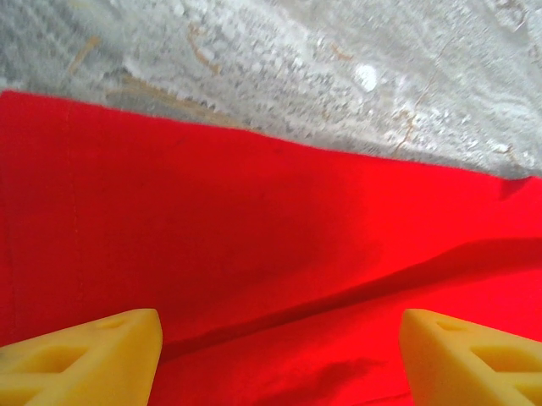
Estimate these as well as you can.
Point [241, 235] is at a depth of 0.11 m.
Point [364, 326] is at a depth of 0.13 m.
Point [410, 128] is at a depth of 0.14 m.
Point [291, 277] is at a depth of 0.12 m.
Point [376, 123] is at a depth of 0.13 m.
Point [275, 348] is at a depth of 0.11 m.
